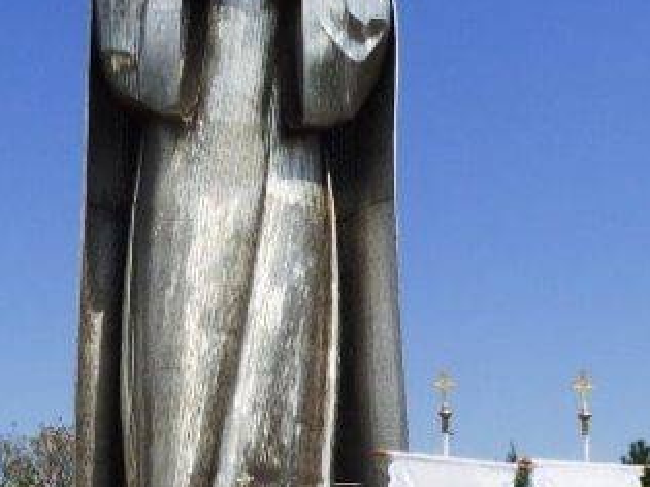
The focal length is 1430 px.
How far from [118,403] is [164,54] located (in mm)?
2301

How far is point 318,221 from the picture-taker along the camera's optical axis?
930cm

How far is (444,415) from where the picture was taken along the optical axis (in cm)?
1934

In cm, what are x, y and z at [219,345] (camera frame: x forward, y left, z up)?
(883, 66, -63)

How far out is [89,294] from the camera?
31.3 ft

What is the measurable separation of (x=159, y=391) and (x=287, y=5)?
269 cm

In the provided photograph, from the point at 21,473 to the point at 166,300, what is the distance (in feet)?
77.9

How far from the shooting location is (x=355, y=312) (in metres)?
9.59

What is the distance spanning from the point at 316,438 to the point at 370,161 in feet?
6.69

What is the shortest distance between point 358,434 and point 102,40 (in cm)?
308

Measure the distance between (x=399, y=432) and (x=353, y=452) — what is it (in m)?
0.36

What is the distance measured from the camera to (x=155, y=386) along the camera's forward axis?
8.79 m

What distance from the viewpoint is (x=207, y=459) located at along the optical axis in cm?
868

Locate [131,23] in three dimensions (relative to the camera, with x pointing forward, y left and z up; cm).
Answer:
(909, 124, 139)

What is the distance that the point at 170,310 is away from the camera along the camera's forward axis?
8854 millimetres

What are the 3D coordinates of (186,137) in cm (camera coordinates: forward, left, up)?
(918, 89, 68)

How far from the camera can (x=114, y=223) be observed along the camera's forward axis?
32.2ft

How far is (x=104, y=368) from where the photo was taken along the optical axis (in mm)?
9444
